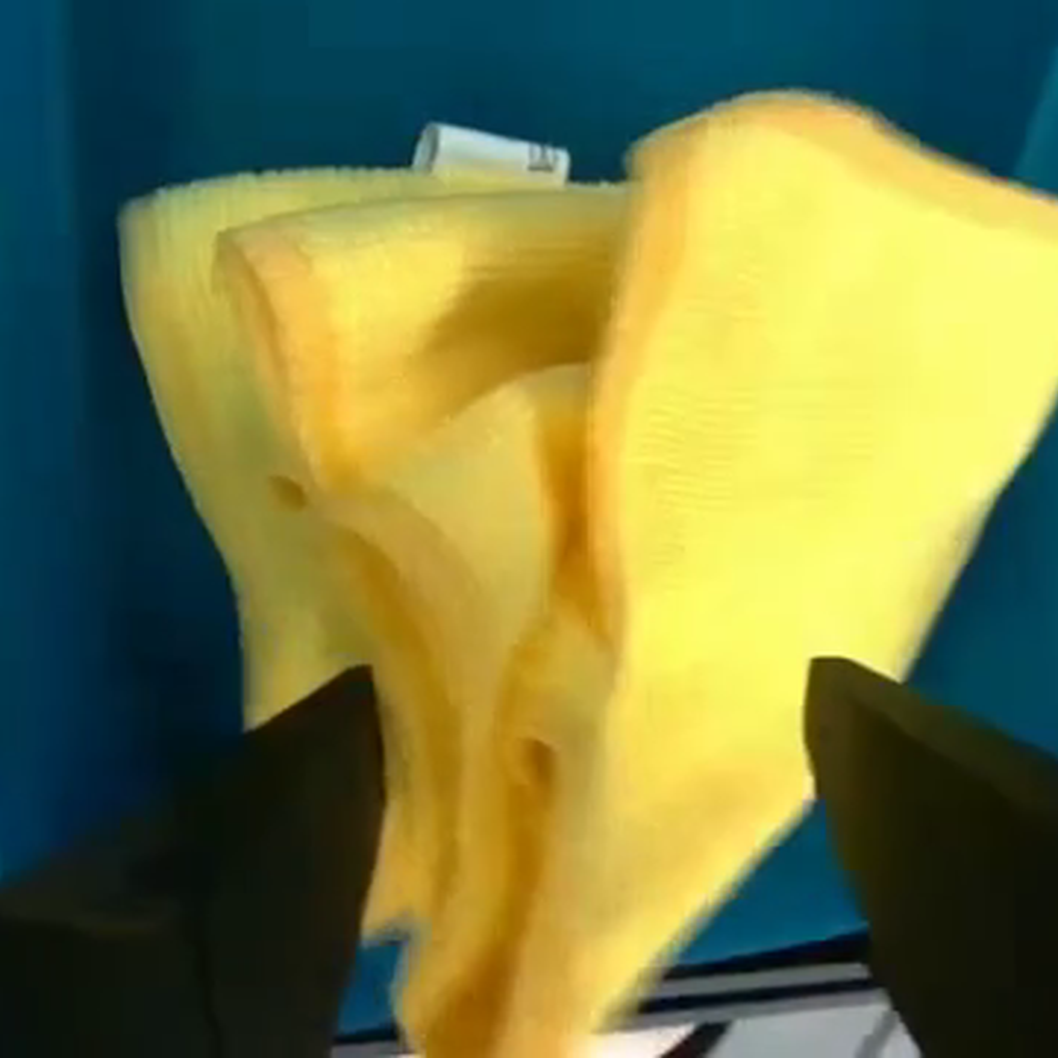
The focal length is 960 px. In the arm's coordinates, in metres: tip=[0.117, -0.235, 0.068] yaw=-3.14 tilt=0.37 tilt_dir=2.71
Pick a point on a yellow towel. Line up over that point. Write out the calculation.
Yellow towel: pixel (586, 501)
Spot straight below the gripper: (586, 692)
Offset right in the image ≈ 0.003 m
Offset up in the image ≈ 0.020 m
Image right, in the arm's axes = (cos(yaw), sin(yaw)) = (cos(-3.14), sin(-3.14)) = (-1.000, -0.002)
Image up, in the arm's axes = (-sin(yaw), cos(yaw)) = (0.002, -1.000)
Move = offset right × image right + offset up × image up = 0.003 × (-1.000, -0.002) + 0.020 × (0.002, -1.000) = (-0.003, -0.020) m
New position = tip + move = (0.117, -0.235) + (-0.003, -0.020) = (0.114, -0.255) m
Length of the move = √((-0.003)² + (-0.020)²) = 0.02022 m
Lined up to begin with (within 0.02 m)? 0.02022 ≥ 0.02, so no
